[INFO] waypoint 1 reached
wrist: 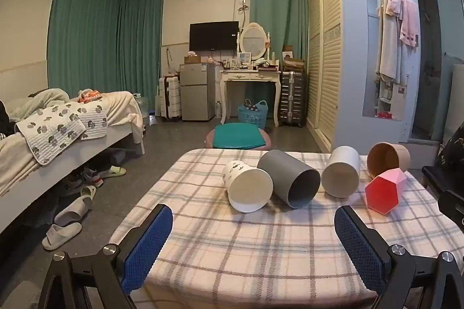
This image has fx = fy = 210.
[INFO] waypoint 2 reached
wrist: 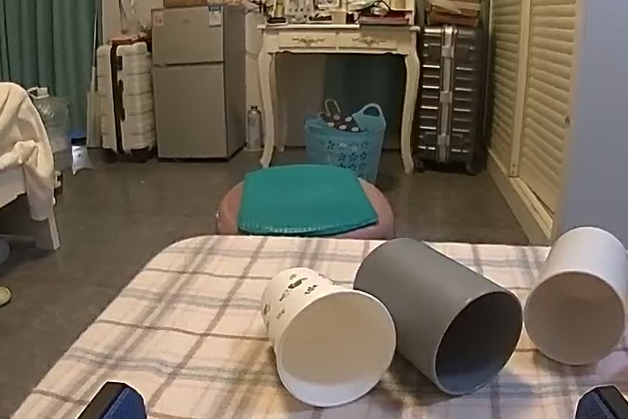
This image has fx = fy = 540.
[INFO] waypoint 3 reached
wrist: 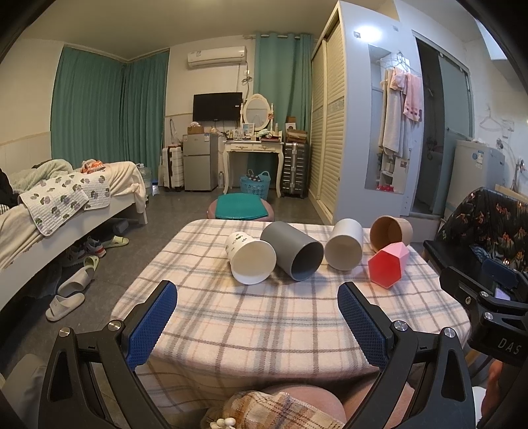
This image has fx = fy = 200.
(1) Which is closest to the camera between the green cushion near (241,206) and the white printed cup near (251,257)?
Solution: The white printed cup is the nearer one.
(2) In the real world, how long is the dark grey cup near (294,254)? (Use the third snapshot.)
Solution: Estimated 11.5 cm.
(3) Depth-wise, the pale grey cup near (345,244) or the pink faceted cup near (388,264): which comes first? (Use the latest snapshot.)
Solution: Looks like the pink faceted cup.
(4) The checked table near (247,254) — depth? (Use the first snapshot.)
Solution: It's roughly 23.0 cm from the lens.
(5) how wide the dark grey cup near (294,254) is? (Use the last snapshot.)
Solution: Approximately 6.6 cm.
